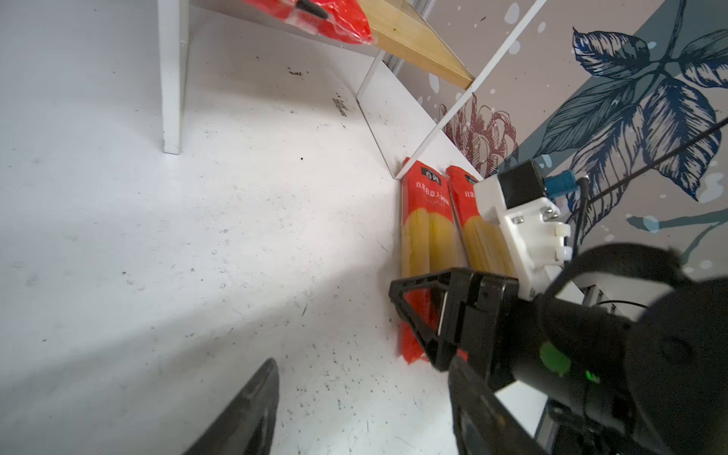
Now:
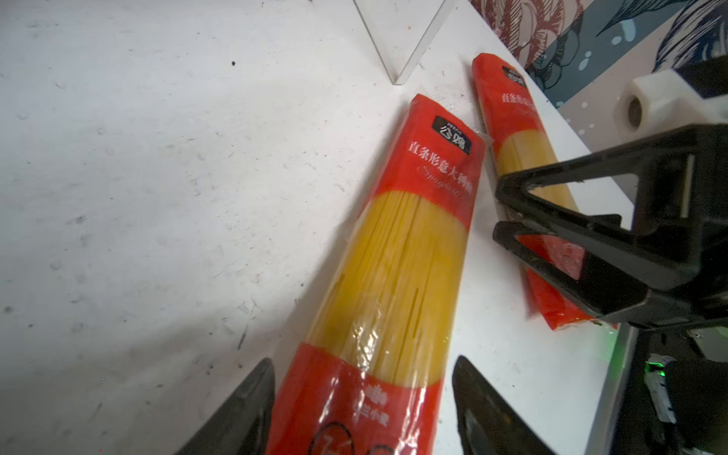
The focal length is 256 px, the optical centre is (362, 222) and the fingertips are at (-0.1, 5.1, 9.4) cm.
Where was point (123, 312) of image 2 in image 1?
[244, 282]
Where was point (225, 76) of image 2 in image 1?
[297, 165]
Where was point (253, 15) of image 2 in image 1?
[312, 133]
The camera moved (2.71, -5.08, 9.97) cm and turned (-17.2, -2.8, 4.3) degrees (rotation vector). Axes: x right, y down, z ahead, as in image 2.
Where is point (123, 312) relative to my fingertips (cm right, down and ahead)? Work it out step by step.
In image 1: (244, 282)
Lens distortion: small
Corrected for the turn = (244, 282) rotated by (17.2, 2.8, -4.3) degrees = (264, 211)
Parallax in x = 264 - 123 = 141 px
Pixels from centre = 264 - 362 = -98 px
Depth = (focal length * move right - pixels from centre * move ahead) / parallax = (256 * 2.71 - (-98) * 9.97) / 141 = (693.76 - (-977.06)) / 141 = 1670.82 / 141 = 11.8 cm
Right of the camera ~ -11.1 cm
Down from the camera ~ 3.9 cm
From the fingertips = (right, down, depth) - fingertips = (-11.1, 3.9, 11.8) - (-0.1, 5.1, 9.4) = (-11.0, -1.2, 2.4) cm
Is that point where the fingertips would close? no
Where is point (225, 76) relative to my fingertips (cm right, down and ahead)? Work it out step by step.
In image 1: (297, 165)
Lens distortion: small
Corrected for the turn = (297, 165) rotated by (17.2, 2.8, -4.3) degrees = (296, 83)
Parallax in x = 296 - 225 = 71 px
Pixels from centre = 296 - 362 = -66 px
Depth = (focal length * move right - pixels from centre * move ahead) / parallax = (256 * 2.71 - (-66) * 9.97) / 71 = (693.76 - (-658.02)) / 71 = 1351.78 / 71 = 19.0 cm
Right of the camera ~ -10.2 cm
Down from the camera ~ -10.2 cm
From the fingertips = (right, down, depth) - fingertips = (-10.2, -10.2, 19.0) - (-0.1, 5.1, 9.4) = (-10.1, -15.3, 9.6) cm
Is that point where the fingertips would close? no
